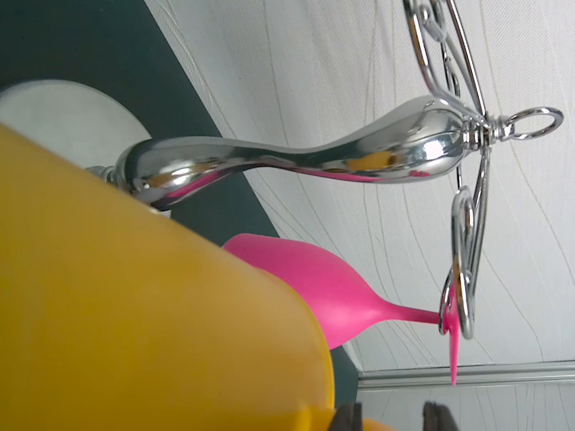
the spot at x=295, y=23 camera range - 443 millimeters
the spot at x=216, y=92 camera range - 518 millimeters
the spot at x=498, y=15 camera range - 321 millimeters
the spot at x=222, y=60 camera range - 495 millimeters
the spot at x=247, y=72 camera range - 496 millimeters
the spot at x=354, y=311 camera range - 266 millimeters
